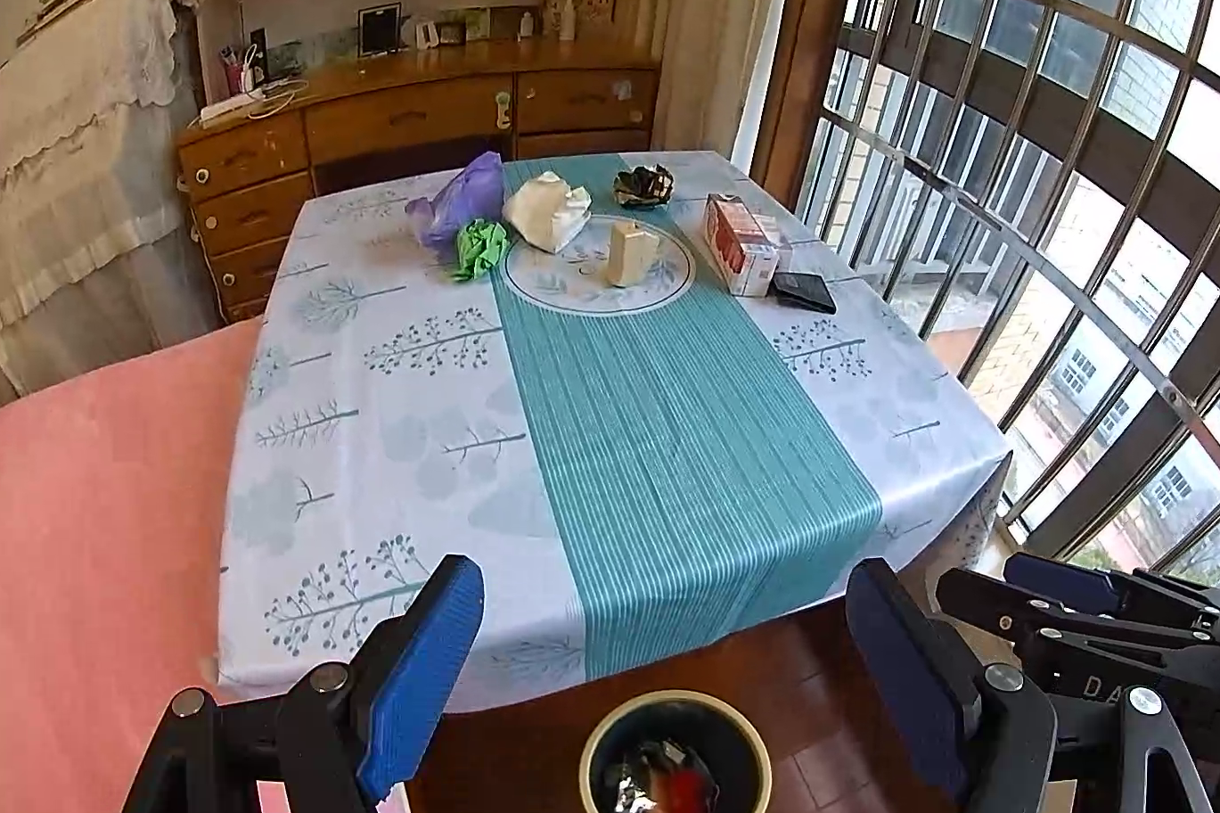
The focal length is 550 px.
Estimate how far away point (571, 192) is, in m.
0.533
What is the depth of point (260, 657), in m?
0.247
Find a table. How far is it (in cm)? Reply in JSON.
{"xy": [392, 439], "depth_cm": 37.5}
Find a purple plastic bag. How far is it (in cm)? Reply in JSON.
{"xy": [463, 198], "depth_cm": 48.1}
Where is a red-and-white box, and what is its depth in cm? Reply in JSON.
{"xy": [738, 244], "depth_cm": 52.2}
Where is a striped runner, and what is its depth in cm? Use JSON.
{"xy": [668, 456], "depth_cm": 39.8}
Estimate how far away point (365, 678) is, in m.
0.072
